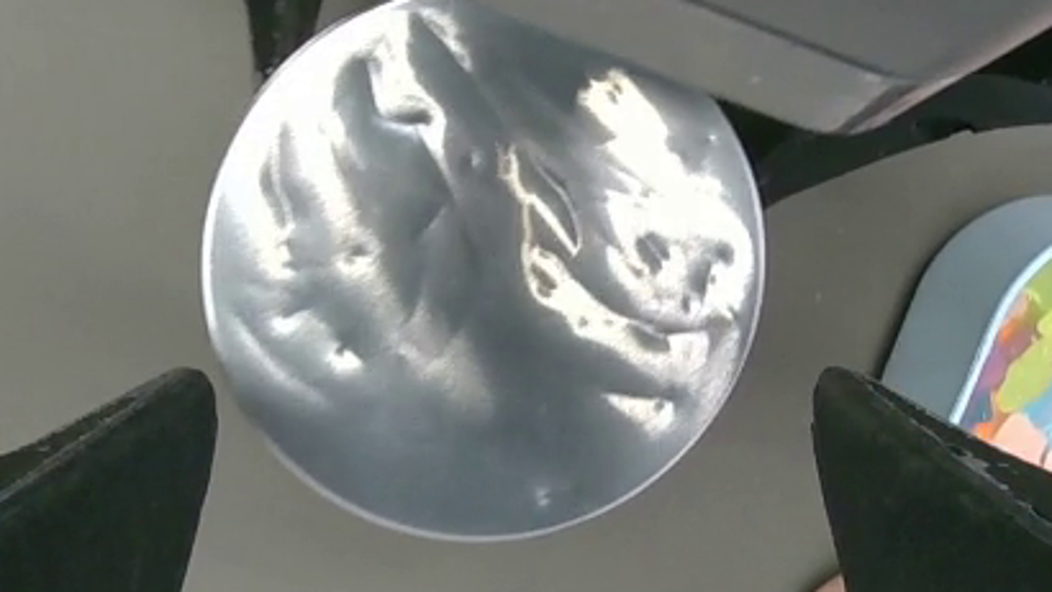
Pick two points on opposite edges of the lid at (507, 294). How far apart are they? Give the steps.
Real size ≈ 8.2 cm
Opposite edges: (214, 183), (734, 380)
Size in pixels = sqrt((734 - 214)^2 + (380 - 183)^2) = 556 px
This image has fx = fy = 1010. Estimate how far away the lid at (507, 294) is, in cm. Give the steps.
Depth = focal length * real size / size in pixels = 1010 * 8.2 / 556 = 14.9 cm
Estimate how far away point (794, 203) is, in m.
0.265
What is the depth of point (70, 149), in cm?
23.3
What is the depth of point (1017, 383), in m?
0.266
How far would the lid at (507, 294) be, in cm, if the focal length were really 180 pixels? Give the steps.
Depth = focal length * real size / size in pixels = 180 * 8.2 / 556 = 2.7 cm
